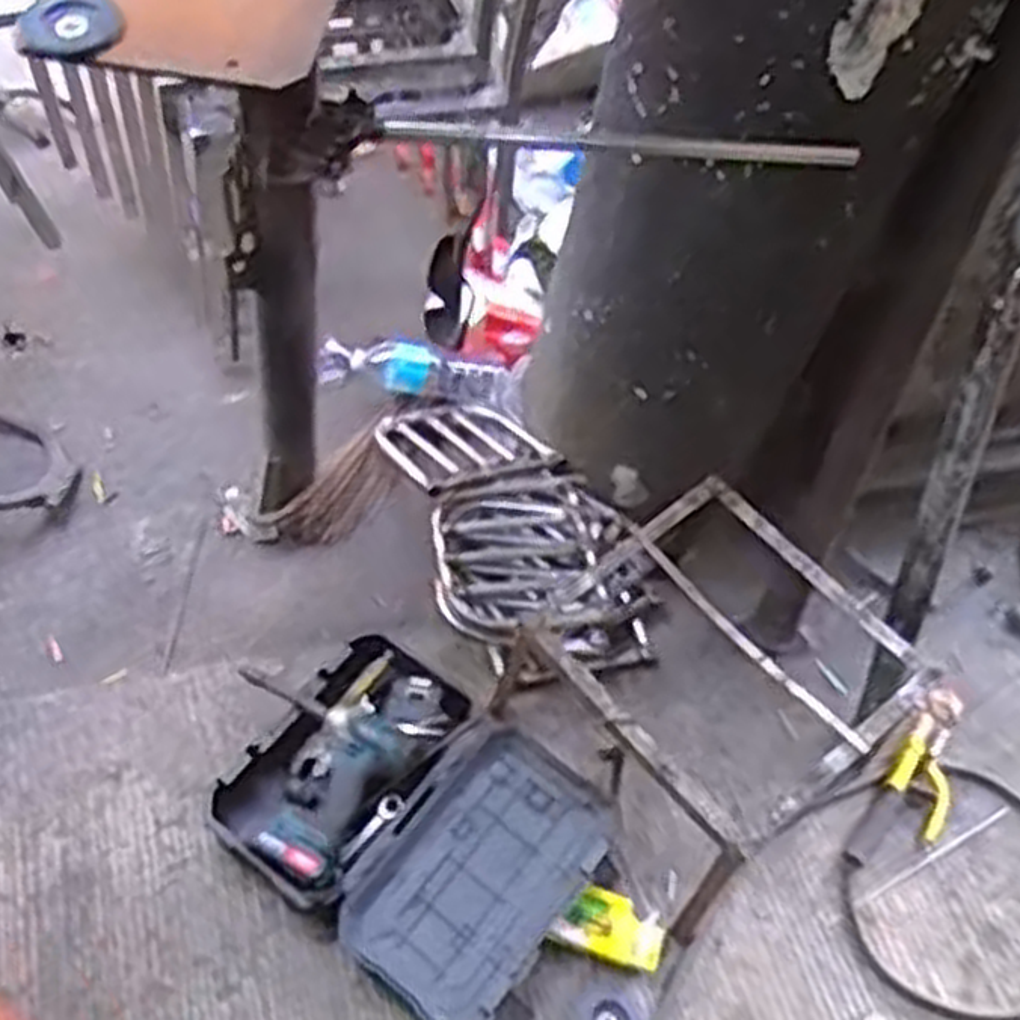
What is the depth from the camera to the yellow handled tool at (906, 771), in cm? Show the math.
Edge pixels: (951, 687), (855, 867)
Real span across the view: about 28.8 cm
Span in the image = sqrt((951 - 855)^2 + (867 - 687)^2) = 204 px
Focal length: about 1160 px
Depth = focal length * real span / span in the image = 1160 * 28.8 / 204 = 163.8 cm
